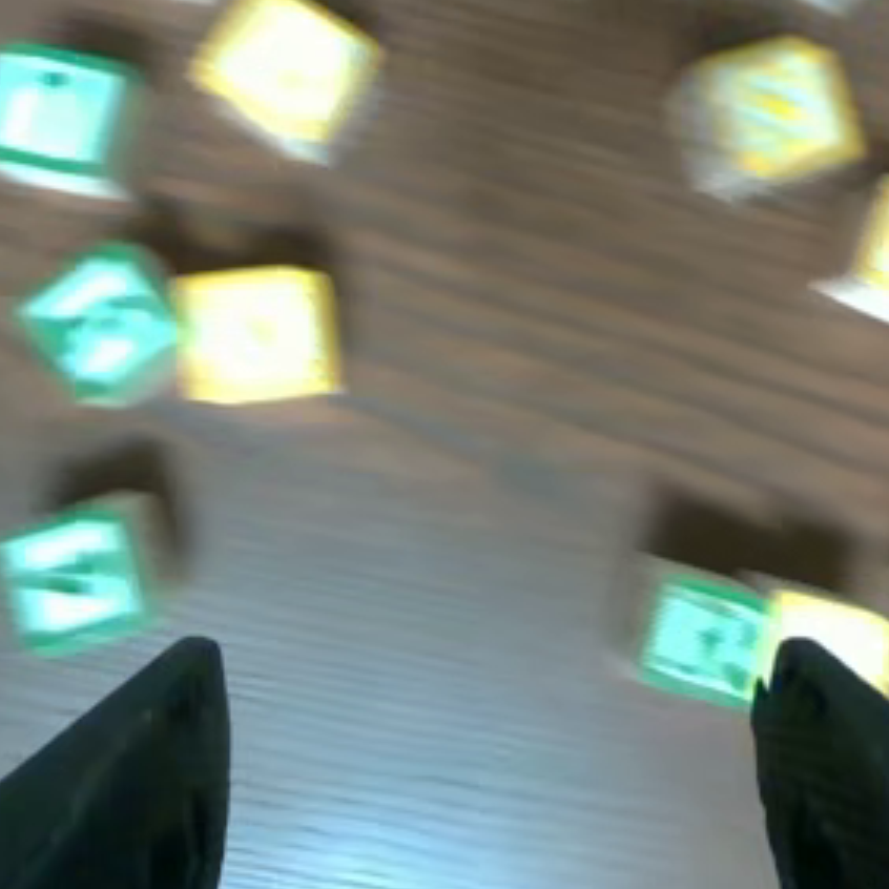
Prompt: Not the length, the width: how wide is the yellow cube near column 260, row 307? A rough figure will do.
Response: roughly 4 centimetres

